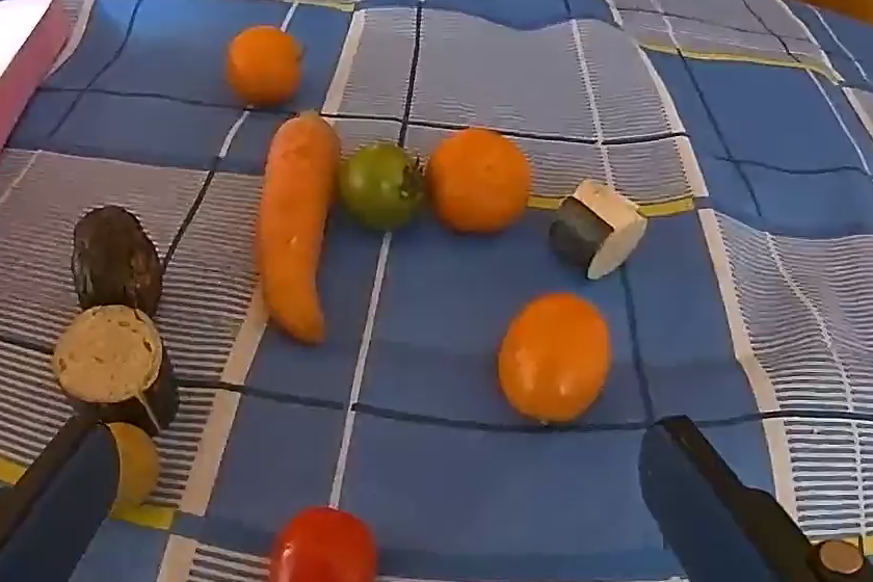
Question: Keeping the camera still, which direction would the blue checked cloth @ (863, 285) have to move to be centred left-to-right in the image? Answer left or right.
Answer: left

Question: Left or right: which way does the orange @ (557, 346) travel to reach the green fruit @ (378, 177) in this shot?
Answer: left

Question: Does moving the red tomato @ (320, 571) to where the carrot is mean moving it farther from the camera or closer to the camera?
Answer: farther

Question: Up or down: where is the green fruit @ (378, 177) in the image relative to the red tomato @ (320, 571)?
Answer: up

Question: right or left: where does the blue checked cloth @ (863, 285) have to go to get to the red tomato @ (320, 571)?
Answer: left

